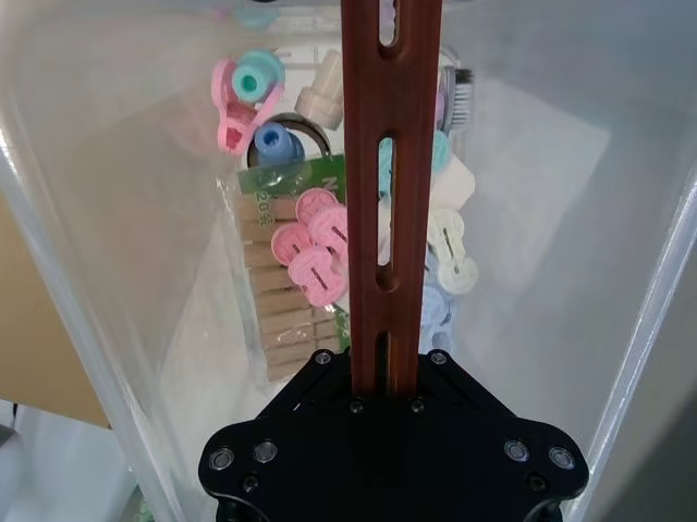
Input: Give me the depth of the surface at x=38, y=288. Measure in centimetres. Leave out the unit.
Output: 42.1
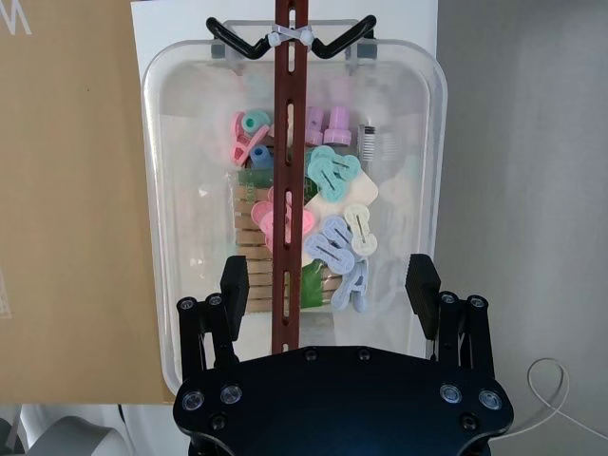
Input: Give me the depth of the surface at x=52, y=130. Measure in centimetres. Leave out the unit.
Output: 43.6
